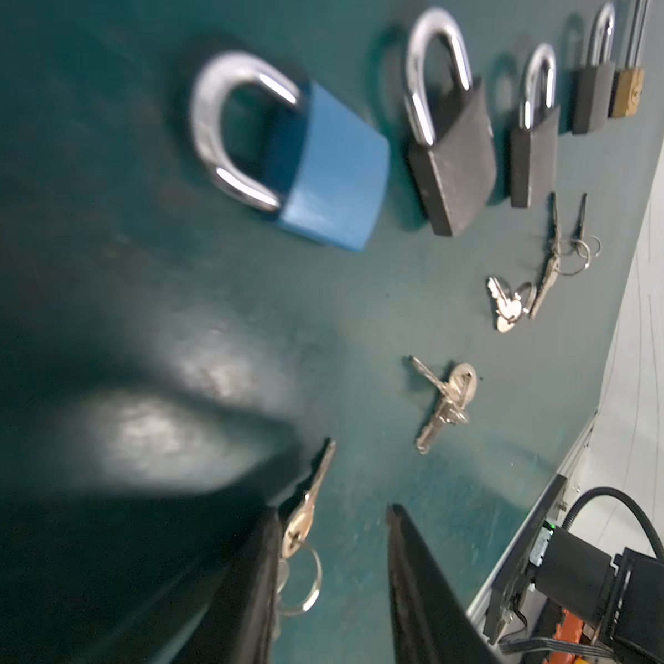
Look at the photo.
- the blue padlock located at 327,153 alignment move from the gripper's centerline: Right: 0.1 cm and up: 8.2 cm
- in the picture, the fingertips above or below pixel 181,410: Below
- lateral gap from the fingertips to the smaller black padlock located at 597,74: Right: 13.0 cm
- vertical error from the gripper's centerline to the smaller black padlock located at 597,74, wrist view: Up: 10.5 cm
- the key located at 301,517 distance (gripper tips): 1.2 cm
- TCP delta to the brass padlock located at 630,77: Right: 18.8 cm, up: 10.9 cm and forward: 20.2 cm
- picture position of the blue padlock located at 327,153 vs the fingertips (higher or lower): Higher
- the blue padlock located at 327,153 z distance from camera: 7.0 cm
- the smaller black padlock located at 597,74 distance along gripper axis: 14.4 cm
